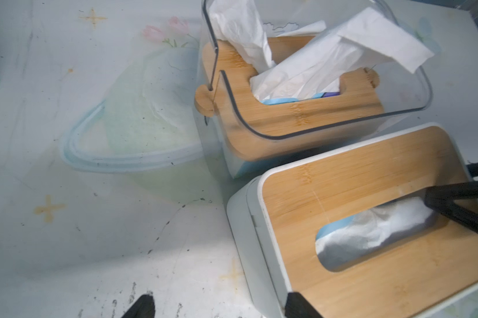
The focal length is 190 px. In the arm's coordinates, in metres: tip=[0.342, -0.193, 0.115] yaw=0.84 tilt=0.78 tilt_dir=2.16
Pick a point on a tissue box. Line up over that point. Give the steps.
Tissue box: at (409, 279)
Going straight down, the gripper lands at: (195, 270)
Gap right in the image ≈ 0.150 m
Gap up in the image ≈ 0.000 m
Image right, in the arm's axes = (cos(yaw), sin(yaw)) = (cos(0.84), sin(0.84)) = (0.667, 0.745)
Image up, in the arm's axes = (-sin(yaw), cos(yaw)) = (-0.745, 0.667)
Move = gap right × image right + gap up × image up = 0.150 × (0.667, 0.745) + 0.000 × (-0.745, 0.667) = (0.100, 0.112) m
New position = tip + move = (0.342, -0.193) + (0.100, 0.112) = (0.442, -0.081) m
Length of the move = √(0.100² + 0.112²) = 0.150 m
Lined up to begin with (within 0.02 m)? 0.150 ≥ 0.02, so no
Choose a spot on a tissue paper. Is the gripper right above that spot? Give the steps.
Tissue paper: at (369, 41)
Going straight down, the gripper lands at: (195, 270)
Gap right in the image ≈ 0.090 m
Gap up in the image ≈ 0.140 m
Image right, in the arm's axes = (cos(yaw), sin(yaw)) = (cos(0.84), sin(0.84)) = (0.667, 0.745)
Image up, in the arm's axes = (-sin(yaw), cos(yaw)) = (-0.745, 0.667)
Move = gap right × image right + gap up × image up = 0.090 × (0.667, 0.745) + 0.140 × (-0.745, 0.667) = (-0.044, 0.160) m
New position = tip + move = (0.342, -0.193) + (-0.044, 0.160) = (0.298, -0.033) m
Length of the move = √((-0.044)² + 0.160²) = 0.166 m
Lined up (within 0.02 m)? 0.166 ≥ 0.02, so no
